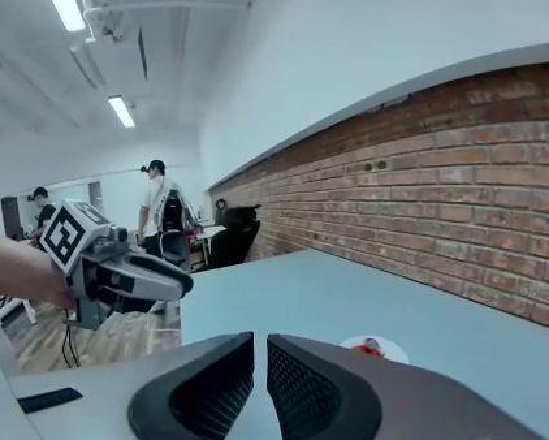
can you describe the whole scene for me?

it's a wide view of a room with a pale blue table running along a brick wall, with a black gripper in front and a round white dish holding something reddish on the table. on the left, an arm reaches in with another gripper-like device that has a black and white square marker on it. a couple of people in caps or with dark hair, some chairs and a wood-look floor can be seen further back.

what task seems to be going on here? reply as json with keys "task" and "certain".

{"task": "possibly handling the small reddish item on the white dish with hand-held grippers", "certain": false}

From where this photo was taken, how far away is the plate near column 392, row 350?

The camera is separated from the plate near column 392, row 350 by 13.0 inches.

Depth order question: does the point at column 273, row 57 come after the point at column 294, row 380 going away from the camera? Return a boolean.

true

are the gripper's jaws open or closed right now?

the two black jaws look nearly closed, with just a narrow gap between them.

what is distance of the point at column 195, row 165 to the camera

The estimated depth of the point at column 195, row 165 from the camera is 163.2 inches.

